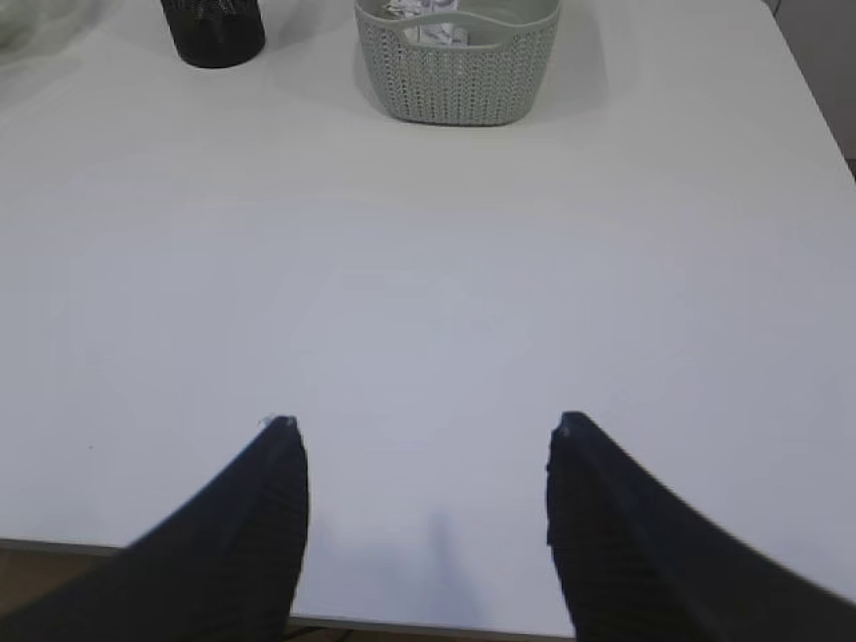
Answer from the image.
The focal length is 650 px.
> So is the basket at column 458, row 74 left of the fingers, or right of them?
Right.
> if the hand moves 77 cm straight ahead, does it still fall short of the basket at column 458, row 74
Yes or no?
No.
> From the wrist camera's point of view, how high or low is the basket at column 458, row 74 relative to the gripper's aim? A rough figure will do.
Up: 2 cm.
